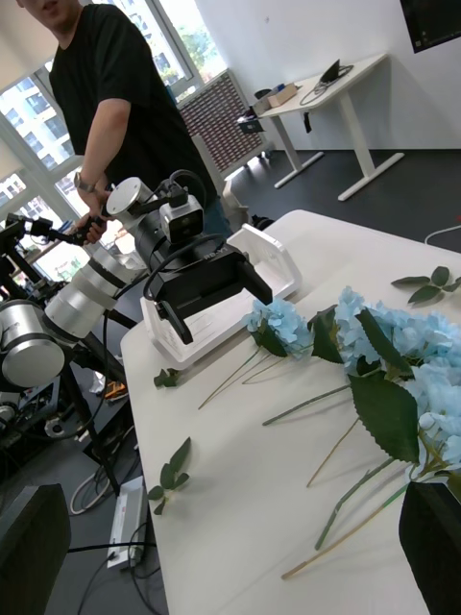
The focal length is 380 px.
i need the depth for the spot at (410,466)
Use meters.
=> approx. 0.47 m
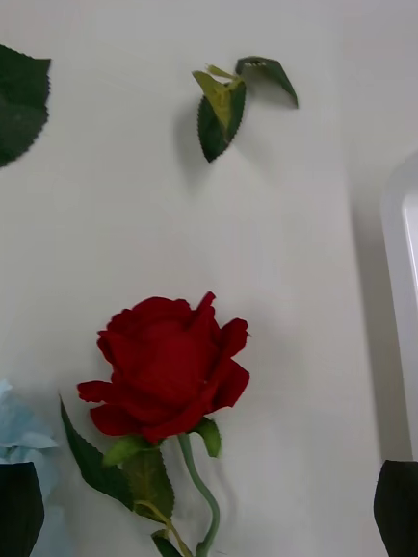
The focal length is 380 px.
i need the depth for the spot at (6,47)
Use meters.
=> approx. 0.26 m
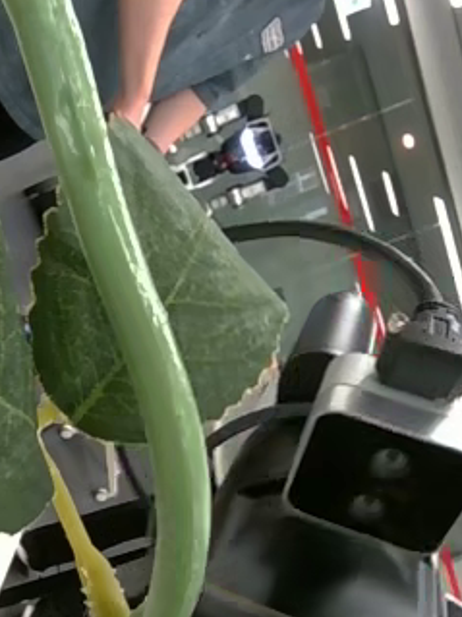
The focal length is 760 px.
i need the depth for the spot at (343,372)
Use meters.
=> approx. 0.19 m
